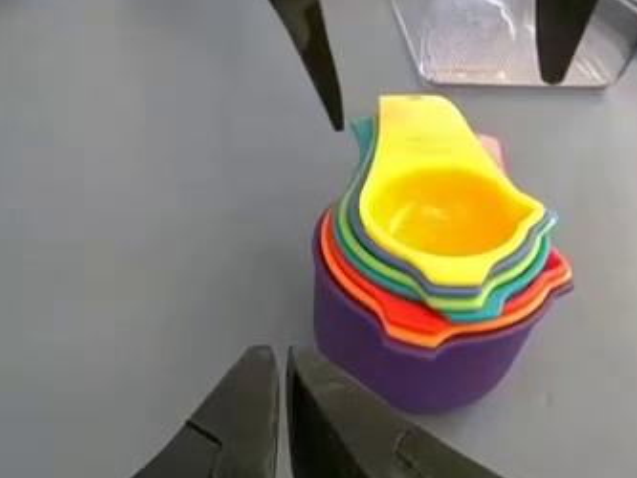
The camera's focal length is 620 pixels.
**Tell which is farther away: the spot at <632, 79> or the measuring cups seen at <442, 278>.
1. the spot at <632, 79> 2. the measuring cups seen at <442, 278>**
1

**Do you think the spot at <297, 21> or the spot at <314, 339> is closer to the camera?
1. the spot at <314, 339> 2. the spot at <297, 21>**
2

**How much more depth does the spot at <429, 62> have than the spot at <523, 457>?
1. 233 mm 2. 477 mm 3. 976 mm 4. 114 mm**
1

**Judging from the image, how far is the measuring cups seen at <442, 278> from the spot at <335, 48>?
1. 348 mm 2. 227 mm**
1

